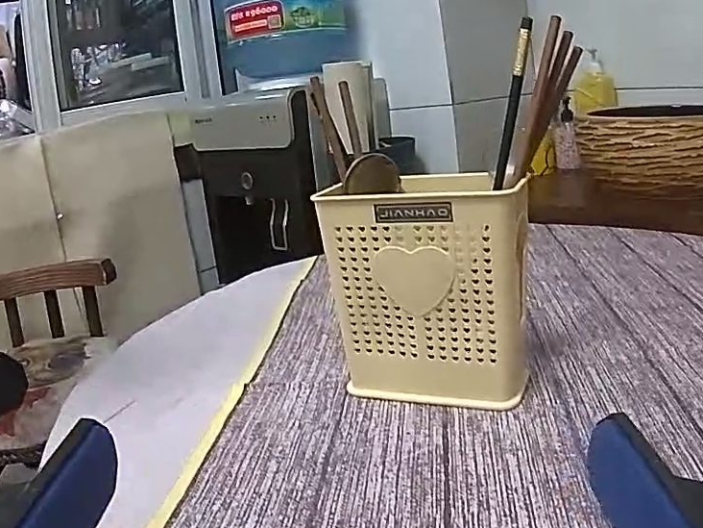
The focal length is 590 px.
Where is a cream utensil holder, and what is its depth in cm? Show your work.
Location: (425, 266)
Endpoints: (332, 291), (522, 291)
Span in pixels = 522 - 332 = 190 px
Actual span ≈ 13.3 cm
Distance from the camera = focal length × actual span / span in pixels = 590 × 13.3 / 190 = 41.3 cm
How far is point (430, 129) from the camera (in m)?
1.178
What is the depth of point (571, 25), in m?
1.280
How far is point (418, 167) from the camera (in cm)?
122.3
